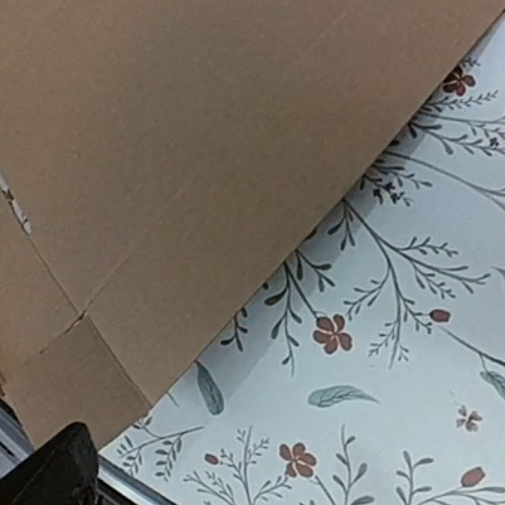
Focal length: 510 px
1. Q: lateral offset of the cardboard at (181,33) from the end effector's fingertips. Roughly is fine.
0.06 meters left
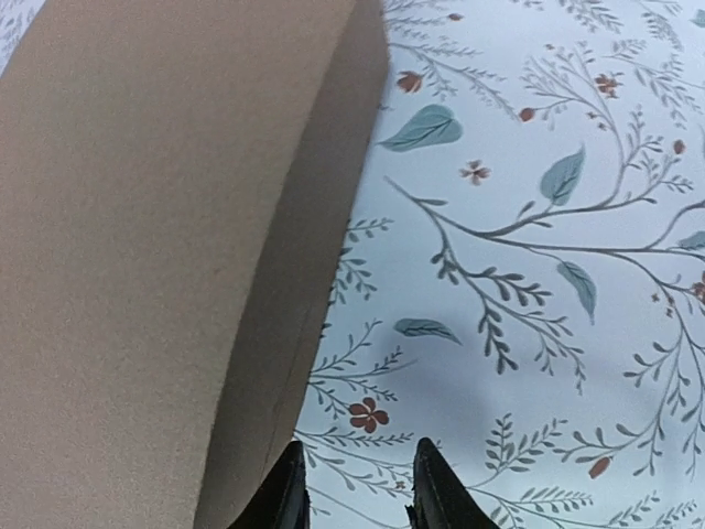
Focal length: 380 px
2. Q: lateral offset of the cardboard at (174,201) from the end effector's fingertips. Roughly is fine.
0.05 meters left
